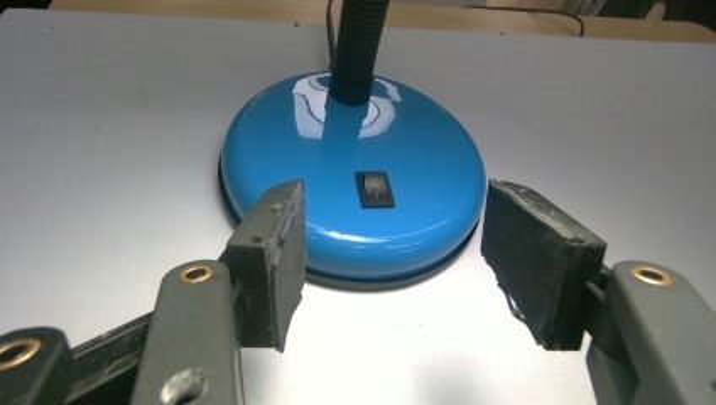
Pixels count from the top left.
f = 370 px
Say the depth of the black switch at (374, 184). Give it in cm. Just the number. 17.2
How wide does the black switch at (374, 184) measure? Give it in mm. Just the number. 15
